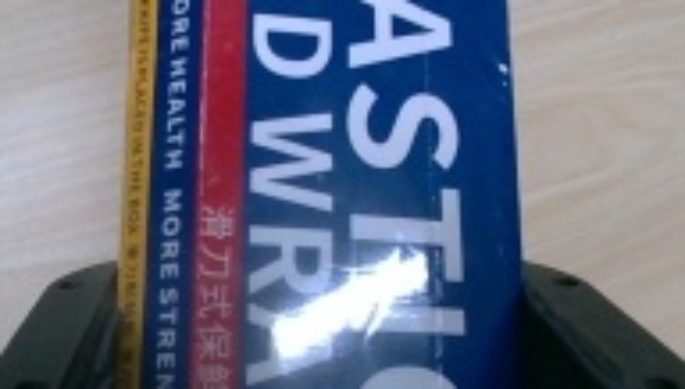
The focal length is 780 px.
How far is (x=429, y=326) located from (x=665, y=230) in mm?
266

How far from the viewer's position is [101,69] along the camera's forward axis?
10.38 inches

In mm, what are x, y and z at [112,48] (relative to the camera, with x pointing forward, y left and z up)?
(266, 80, 51)

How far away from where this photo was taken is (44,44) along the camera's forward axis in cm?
25.8

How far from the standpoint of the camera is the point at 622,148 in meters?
0.326

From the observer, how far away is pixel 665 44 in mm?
338

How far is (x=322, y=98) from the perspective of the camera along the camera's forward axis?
9.5 cm

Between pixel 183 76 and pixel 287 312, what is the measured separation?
1.20 inches

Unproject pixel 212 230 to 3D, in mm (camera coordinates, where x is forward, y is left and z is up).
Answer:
(86, 15, -4)

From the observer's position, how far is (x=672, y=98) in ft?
1.103

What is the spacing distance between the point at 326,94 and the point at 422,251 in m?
0.022

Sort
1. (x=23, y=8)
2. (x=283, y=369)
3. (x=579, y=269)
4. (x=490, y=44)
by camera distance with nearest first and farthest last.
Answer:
(x=283, y=369), (x=490, y=44), (x=23, y=8), (x=579, y=269)

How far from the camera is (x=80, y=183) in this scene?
0.842 ft

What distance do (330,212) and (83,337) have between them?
0.031m

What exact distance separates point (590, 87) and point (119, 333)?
27.5 cm

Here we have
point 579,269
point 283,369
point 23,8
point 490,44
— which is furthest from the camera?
point 579,269

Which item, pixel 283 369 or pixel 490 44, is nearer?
pixel 283 369

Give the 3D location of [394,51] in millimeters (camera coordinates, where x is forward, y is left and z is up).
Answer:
(100, -6, 18)

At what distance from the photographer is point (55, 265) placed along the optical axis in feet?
0.822

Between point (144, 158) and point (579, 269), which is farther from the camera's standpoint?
point (579, 269)

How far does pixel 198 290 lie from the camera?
0.083 m

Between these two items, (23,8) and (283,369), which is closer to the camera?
(283,369)

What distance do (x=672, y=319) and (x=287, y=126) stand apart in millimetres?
276
